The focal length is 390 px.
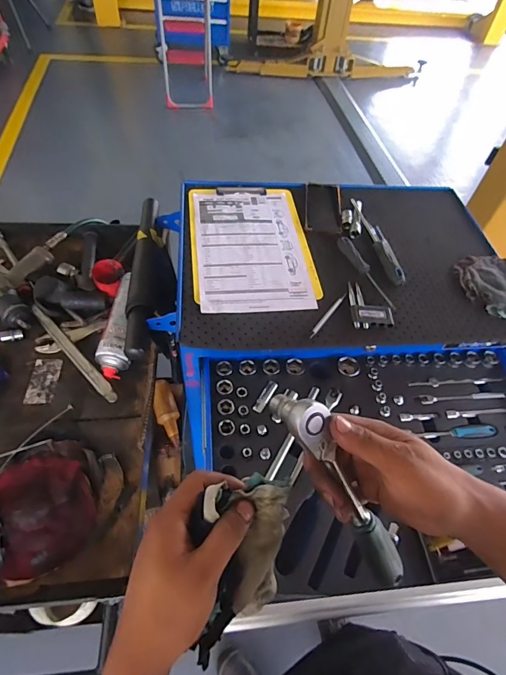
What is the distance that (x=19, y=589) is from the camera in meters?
0.537

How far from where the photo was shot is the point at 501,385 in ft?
2.387

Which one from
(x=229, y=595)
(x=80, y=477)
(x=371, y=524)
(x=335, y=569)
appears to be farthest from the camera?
(x=80, y=477)

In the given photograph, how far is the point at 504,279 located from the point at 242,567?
74.3 centimetres

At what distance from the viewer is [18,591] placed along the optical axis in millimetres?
536

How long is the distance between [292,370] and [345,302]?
16.0 cm

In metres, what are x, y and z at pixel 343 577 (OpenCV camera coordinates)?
(0.123, 0.324, 0.518)

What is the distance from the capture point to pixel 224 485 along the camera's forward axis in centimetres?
31.8

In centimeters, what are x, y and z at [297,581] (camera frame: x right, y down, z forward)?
(6.0, 32.8, 51.7)

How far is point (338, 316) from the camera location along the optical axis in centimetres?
68.7

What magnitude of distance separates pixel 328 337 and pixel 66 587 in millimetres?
551

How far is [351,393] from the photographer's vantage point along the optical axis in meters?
0.694

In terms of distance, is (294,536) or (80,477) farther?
(80,477)

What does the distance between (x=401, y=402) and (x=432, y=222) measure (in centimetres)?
45.0

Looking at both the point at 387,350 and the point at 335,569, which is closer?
the point at 335,569

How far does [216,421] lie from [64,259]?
600 mm

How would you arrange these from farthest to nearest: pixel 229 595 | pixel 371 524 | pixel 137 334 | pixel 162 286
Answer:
pixel 162 286 → pixel 137 334 → pixel 371 524 → pixel 229 595

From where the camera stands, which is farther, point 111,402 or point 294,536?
point 111,402

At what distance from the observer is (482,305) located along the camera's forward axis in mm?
728

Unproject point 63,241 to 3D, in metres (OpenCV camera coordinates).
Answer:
(-0.465, -0.236, 0.952)

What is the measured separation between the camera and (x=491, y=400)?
70.6cm

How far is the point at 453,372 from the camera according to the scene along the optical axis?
742 millimetres

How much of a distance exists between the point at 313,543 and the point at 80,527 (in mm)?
350
